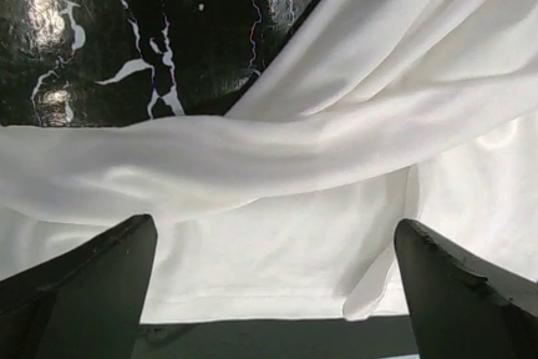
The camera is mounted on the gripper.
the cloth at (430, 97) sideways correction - 6.5 cm right.
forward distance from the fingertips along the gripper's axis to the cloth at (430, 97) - 7.5 cm.
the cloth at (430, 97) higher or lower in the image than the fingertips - Higher.
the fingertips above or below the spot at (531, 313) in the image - Above.
